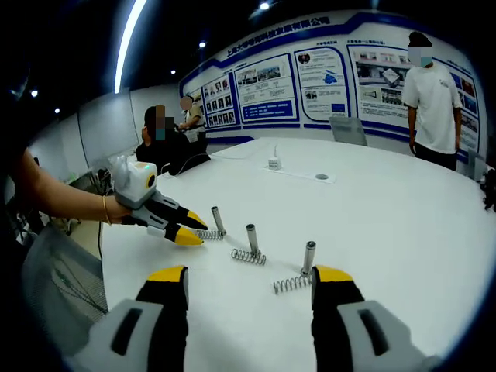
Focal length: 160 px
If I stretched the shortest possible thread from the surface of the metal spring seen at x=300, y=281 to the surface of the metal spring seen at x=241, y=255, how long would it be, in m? 0.042 meters
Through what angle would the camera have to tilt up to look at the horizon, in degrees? 25 degrees
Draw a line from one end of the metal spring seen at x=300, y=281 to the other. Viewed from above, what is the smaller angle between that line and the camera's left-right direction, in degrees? 4 degrees
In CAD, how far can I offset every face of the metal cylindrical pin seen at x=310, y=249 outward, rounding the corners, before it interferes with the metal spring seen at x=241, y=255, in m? 0.056 meters
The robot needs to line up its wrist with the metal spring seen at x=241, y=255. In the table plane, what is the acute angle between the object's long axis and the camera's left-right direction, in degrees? 24 degrees
